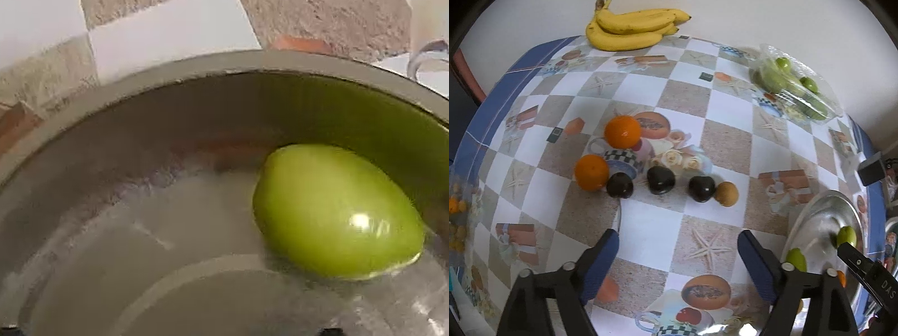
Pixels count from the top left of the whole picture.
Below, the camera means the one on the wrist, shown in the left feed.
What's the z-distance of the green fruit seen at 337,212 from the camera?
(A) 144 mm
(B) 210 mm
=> A
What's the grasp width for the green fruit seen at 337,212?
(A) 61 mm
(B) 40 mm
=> B
